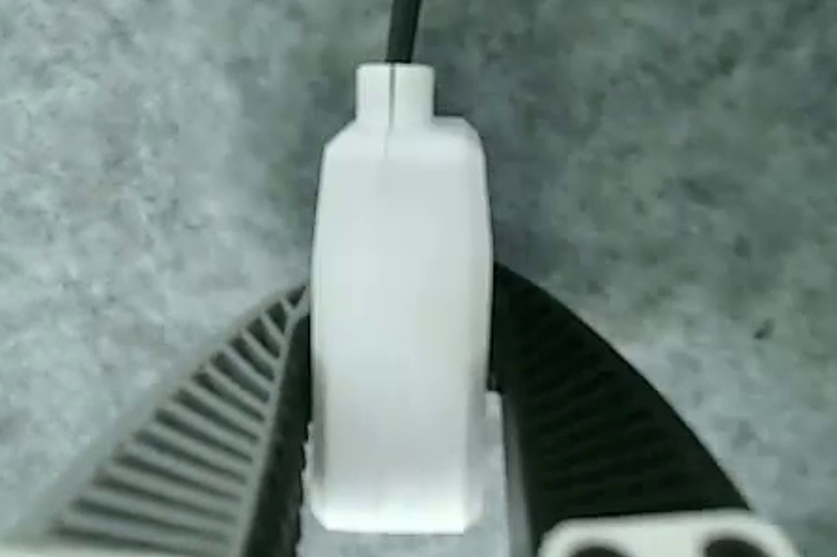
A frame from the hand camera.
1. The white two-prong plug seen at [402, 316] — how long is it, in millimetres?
56 millimeters.
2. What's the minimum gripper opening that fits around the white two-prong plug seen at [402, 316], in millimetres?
21 millimeters.
